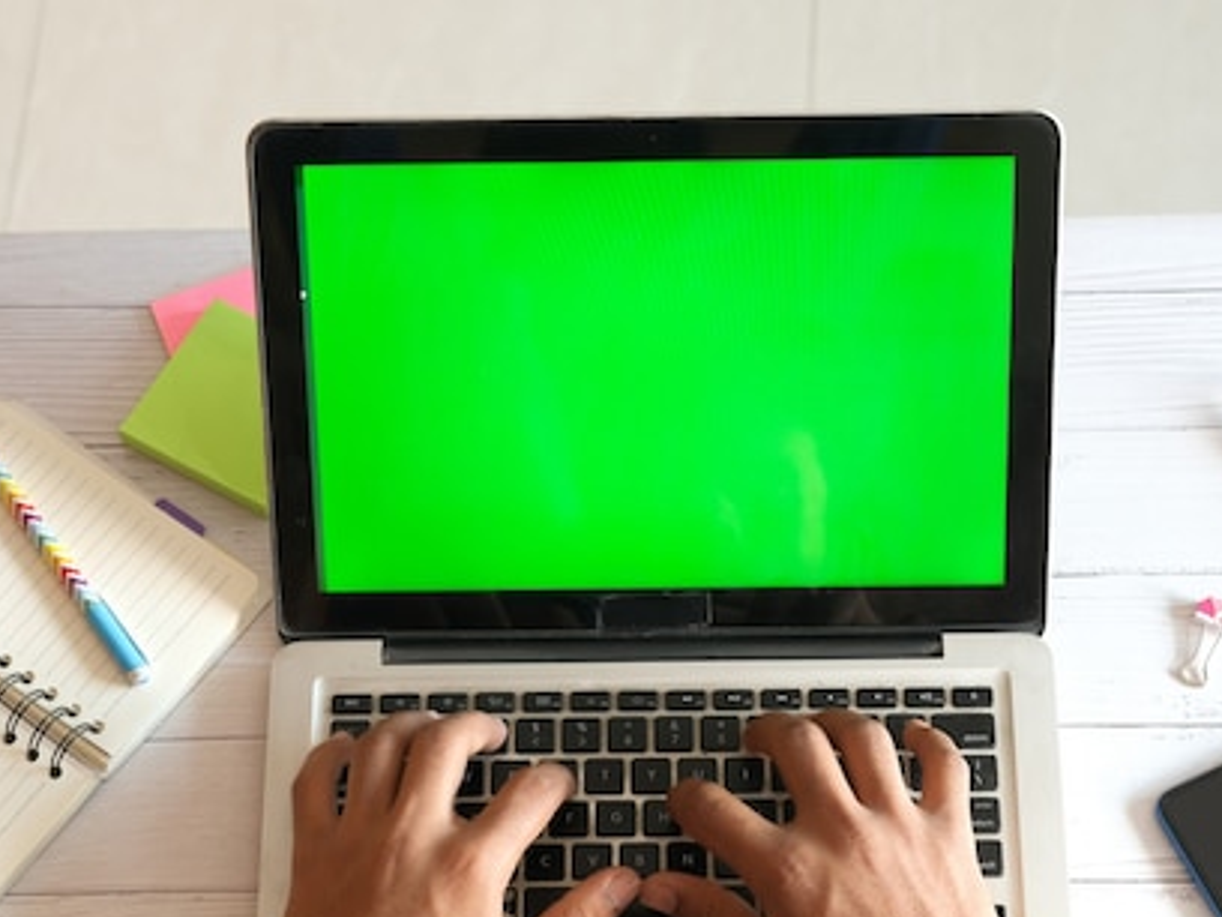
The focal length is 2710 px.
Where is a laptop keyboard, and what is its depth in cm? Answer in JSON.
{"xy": [672, 753], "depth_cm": 109.2}
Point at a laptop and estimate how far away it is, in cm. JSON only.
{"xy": [663, 546], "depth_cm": 110.5}
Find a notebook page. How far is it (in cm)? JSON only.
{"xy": [25, 588], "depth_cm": 113.3}
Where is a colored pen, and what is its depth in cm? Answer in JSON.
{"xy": [55, 555], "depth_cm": 113.0}
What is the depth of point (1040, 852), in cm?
107.6
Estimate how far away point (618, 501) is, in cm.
110.3
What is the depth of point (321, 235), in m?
1.074
